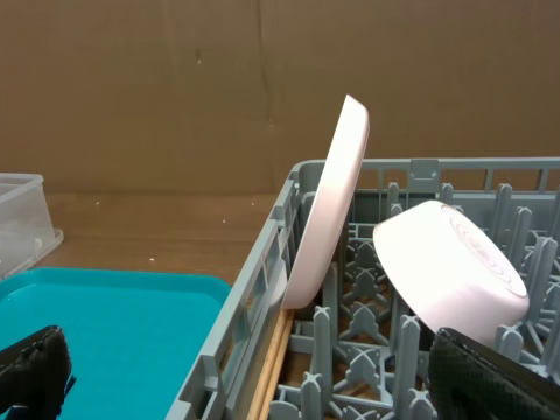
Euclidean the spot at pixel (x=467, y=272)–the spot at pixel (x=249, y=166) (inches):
17
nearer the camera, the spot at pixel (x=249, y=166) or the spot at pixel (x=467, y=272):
spot at pixel (x=467, y=272)
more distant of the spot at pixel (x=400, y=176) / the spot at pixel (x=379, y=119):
spot at pixel (x=379, y=119)
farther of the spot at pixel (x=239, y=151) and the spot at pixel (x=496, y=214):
spot at pixel (x=239, y=151)
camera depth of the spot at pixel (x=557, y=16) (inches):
19
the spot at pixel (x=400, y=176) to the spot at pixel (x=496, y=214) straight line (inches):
4
